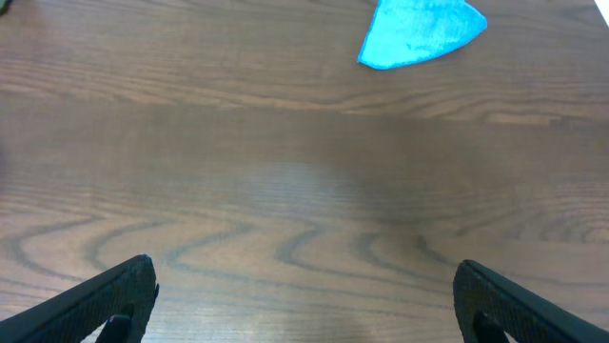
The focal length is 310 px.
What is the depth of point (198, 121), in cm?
45.1
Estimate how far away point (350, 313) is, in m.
0.35
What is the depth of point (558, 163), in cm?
44.0
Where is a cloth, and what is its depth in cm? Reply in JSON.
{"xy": [422, 29], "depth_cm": 51.1}
